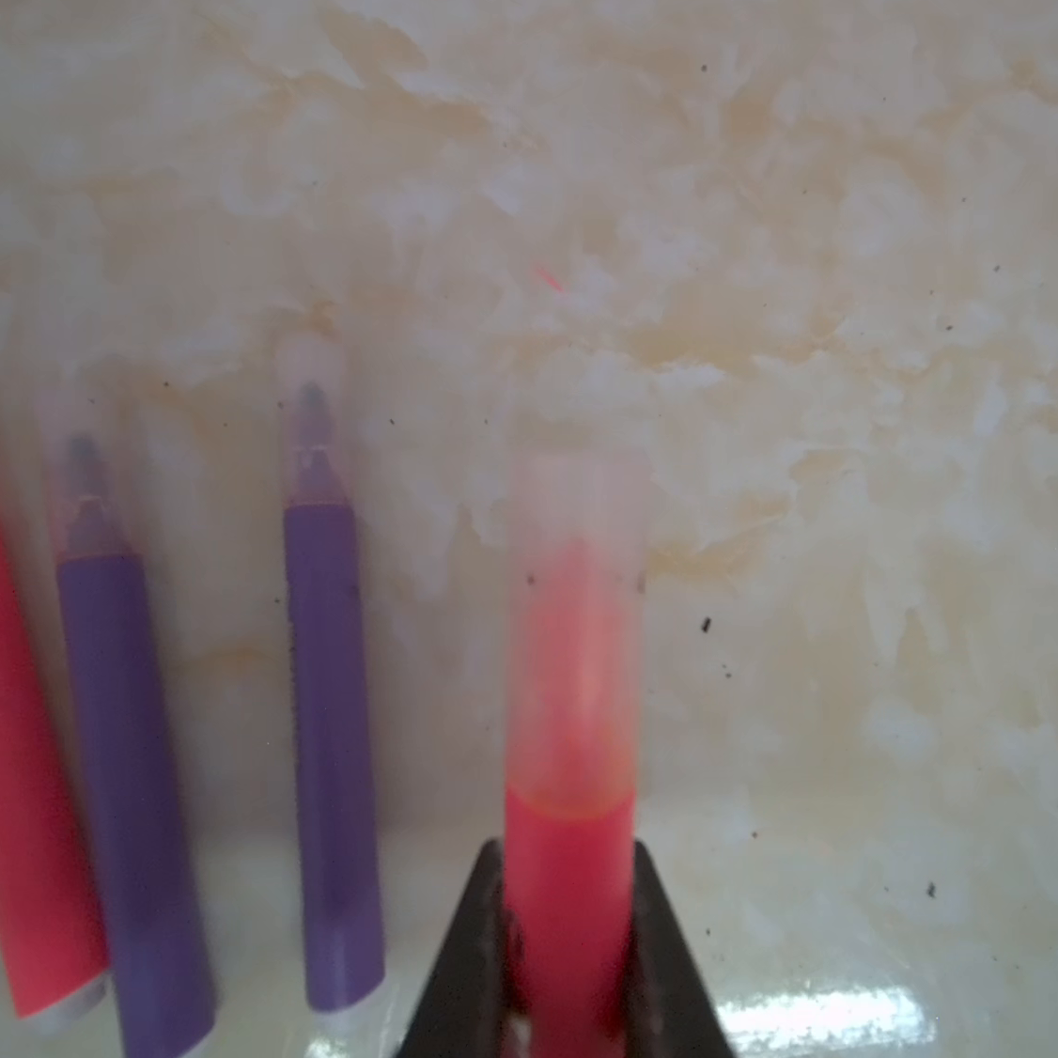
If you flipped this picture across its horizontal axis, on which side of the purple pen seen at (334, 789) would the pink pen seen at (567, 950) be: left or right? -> right
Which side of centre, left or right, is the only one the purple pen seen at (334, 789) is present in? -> left
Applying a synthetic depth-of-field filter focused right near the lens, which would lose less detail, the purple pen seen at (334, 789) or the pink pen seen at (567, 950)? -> the pink pen
